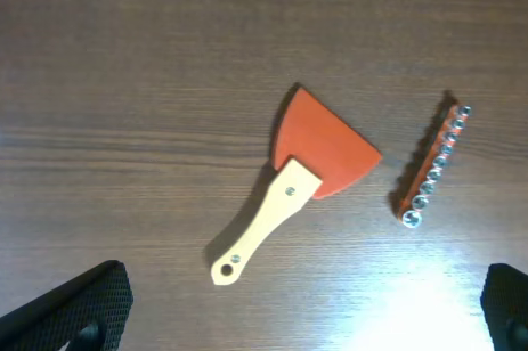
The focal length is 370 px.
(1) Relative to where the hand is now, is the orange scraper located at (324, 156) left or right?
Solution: right
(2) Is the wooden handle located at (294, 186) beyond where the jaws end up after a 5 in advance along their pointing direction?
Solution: yes
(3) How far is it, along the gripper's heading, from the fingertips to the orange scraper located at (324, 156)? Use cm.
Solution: 22.3
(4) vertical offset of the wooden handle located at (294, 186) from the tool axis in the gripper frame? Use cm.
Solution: 9.4 down
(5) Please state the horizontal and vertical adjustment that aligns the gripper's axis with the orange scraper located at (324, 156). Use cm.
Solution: 1.8 right, 7.5 down
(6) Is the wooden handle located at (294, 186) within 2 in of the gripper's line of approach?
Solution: no
